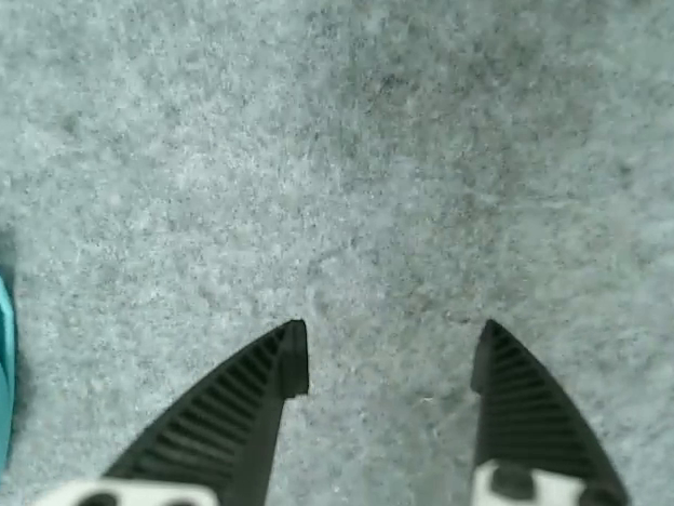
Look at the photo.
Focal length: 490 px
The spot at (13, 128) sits 0.159 meters from the camera.
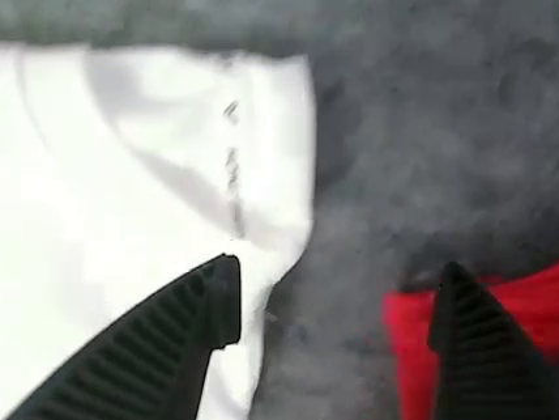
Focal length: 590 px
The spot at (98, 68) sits 0.173 meters from the camera.
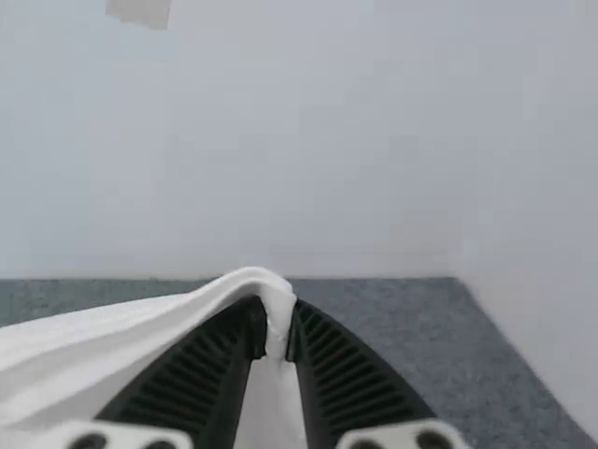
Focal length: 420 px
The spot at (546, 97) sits 0.551 meters from the camera.
